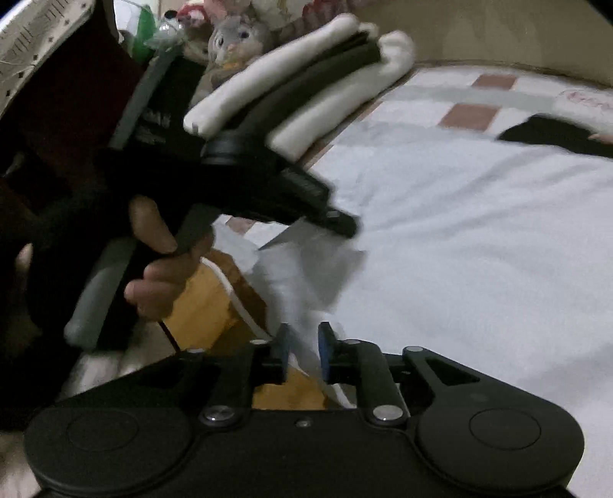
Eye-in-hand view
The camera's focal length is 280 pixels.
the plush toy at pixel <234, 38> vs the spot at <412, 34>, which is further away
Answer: The plush toy at pixel <234, 38> is the farther one.
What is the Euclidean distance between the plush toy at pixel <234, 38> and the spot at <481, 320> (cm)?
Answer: About 89.6 cm apart.
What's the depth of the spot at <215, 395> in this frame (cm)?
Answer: Roughly 6.3 cm.
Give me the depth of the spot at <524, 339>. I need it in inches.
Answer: Estimated at 5.2 in.
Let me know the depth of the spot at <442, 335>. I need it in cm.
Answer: 16.9 cm or so.
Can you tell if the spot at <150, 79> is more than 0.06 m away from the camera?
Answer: Yes.
